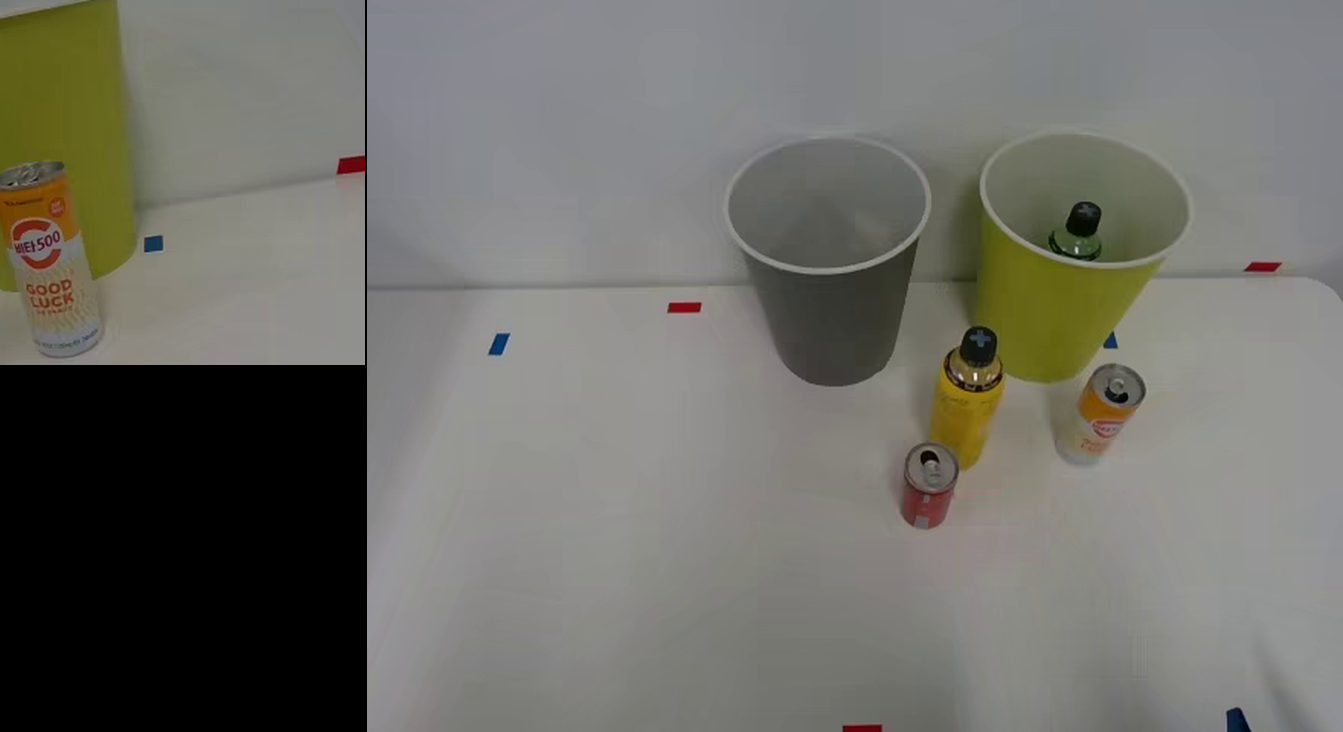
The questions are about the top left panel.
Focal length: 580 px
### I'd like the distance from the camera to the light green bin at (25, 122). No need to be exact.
459 millimetres

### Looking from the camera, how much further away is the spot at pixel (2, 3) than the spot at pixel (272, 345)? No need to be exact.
199 millimetres

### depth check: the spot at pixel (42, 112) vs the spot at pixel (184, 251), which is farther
the spot at pixel (184, 251)

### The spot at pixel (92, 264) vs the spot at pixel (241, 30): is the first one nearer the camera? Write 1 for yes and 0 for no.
1

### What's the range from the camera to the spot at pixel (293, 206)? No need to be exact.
629 millimetres

